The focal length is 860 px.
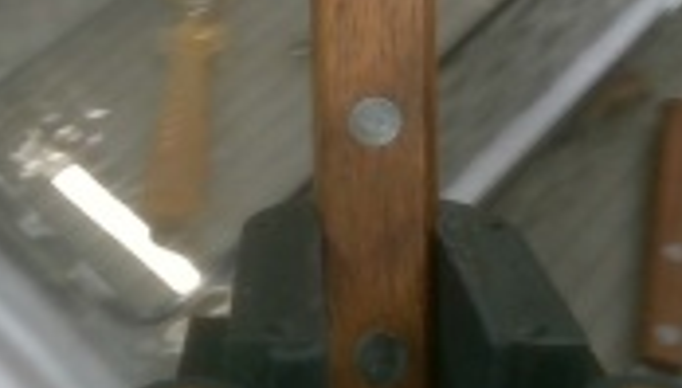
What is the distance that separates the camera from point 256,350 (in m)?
0.070

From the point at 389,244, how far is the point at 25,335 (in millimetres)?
196

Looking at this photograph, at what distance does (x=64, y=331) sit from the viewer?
0.833ft

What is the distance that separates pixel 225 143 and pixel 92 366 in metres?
0.088

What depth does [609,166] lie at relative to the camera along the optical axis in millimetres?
287

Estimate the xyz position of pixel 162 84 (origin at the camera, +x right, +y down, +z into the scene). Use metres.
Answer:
(-0.064, -0.039, 0.300)

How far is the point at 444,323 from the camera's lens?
8.7 centimetres

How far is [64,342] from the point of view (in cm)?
25.2

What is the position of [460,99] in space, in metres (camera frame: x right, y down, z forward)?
(0.033, -0.026, 0.242)

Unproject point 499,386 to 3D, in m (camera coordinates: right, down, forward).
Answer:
(0.013, 0.016, 0.072)

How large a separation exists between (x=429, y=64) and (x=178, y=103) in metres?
0.210

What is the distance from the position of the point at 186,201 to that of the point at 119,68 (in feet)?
0.213

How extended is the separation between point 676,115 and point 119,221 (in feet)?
0.606

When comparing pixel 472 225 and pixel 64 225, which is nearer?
pixel 472 225

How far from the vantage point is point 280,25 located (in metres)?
0.323

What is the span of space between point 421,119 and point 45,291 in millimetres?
201

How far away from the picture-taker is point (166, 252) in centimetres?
26.9

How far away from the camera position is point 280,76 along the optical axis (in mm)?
309

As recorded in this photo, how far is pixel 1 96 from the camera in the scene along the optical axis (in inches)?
11.83
